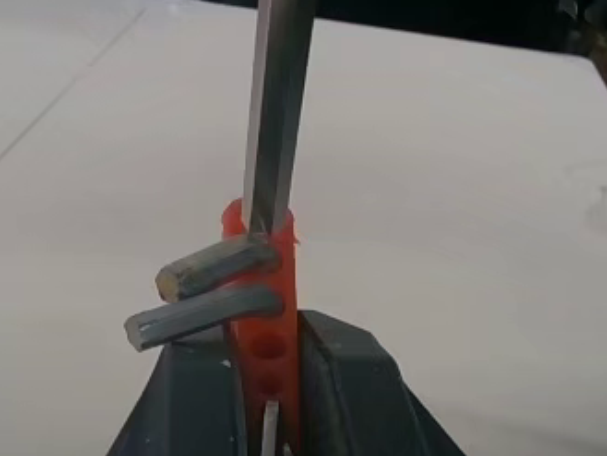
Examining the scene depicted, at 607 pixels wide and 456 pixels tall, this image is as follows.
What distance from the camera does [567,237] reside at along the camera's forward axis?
424 mm

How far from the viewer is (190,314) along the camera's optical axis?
80 mm

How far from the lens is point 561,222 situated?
0.44m

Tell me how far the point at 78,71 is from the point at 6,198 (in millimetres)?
183

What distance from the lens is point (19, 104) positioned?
17.85 inches

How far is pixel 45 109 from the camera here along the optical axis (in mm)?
452

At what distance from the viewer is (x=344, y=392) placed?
2.86 inches

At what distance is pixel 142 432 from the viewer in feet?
0.22

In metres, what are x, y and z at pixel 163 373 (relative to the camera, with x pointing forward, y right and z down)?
(0.074, -0.014, 0.015)

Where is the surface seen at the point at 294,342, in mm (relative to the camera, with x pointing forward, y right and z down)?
(85, -1, 13)

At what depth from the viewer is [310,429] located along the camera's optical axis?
77mm

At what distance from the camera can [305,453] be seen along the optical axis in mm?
78

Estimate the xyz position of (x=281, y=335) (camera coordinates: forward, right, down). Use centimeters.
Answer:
(8.5, -0.3, 1.3)
